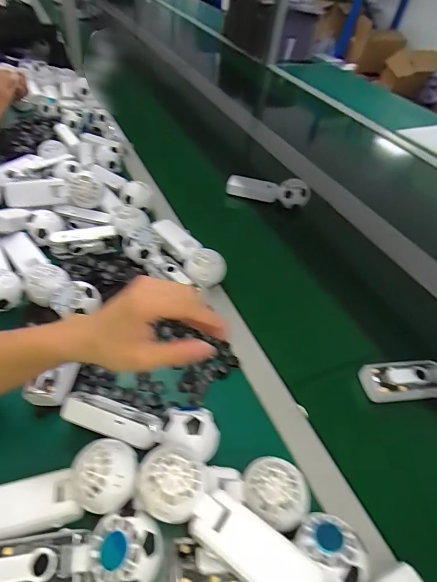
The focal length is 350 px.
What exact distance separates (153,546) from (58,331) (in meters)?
0.211

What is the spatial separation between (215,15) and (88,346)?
1864 mm

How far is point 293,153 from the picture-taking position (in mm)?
1362

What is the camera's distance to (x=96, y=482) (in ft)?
1.013

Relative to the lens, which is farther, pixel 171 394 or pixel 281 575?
pixel 171 394

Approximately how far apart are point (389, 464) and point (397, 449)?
0.030 meters

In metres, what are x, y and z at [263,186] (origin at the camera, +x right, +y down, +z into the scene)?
(0.095, -0.230, 0.774)

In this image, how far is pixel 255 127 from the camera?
1.238 meters

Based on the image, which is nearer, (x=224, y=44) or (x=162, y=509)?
(x=162, y=509)

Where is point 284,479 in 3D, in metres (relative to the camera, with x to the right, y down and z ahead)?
(0.062, 0.183, 0.344)

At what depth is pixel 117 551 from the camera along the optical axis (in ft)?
0.951

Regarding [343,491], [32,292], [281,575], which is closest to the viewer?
[281,575]

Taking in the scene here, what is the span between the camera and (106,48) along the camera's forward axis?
1.259 meters

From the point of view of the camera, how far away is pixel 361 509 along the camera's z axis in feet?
1.341

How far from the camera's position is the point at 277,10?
1321 millimetres

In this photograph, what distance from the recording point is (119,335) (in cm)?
29.5

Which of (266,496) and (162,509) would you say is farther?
(266,496)

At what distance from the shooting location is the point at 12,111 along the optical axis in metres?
0.926

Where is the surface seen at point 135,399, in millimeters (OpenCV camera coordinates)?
(-107, 138, 434)

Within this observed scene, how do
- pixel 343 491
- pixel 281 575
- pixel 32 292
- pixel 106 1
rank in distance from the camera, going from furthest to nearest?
1. pixel 106 1
2. pixel 32 292
3. pixel 343 491
4. pixel 281 575

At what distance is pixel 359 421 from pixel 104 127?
86.1 centimetres

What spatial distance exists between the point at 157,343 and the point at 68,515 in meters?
0.197

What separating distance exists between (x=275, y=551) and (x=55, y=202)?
59.1 centimetres
